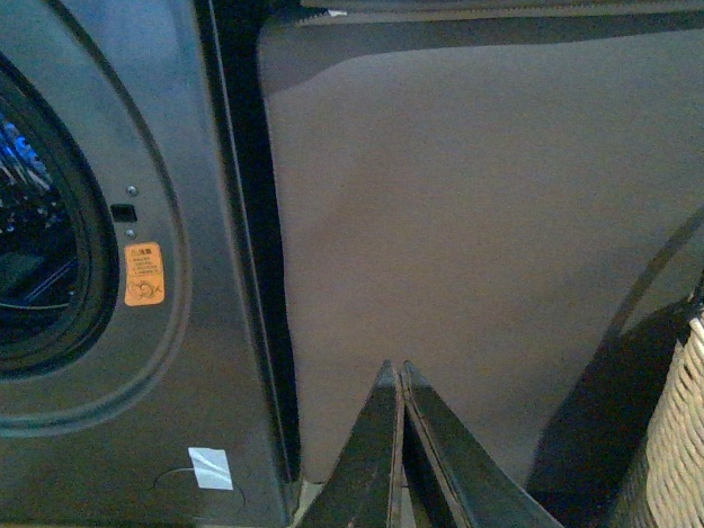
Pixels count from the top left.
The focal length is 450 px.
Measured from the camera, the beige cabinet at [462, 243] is 14 in away.
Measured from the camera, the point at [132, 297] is 16 in away.
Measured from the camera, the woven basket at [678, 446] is 11 in away.
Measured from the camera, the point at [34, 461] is 20 in away.
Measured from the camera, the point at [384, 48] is 12 in away.
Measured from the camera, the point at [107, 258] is 15 in away.
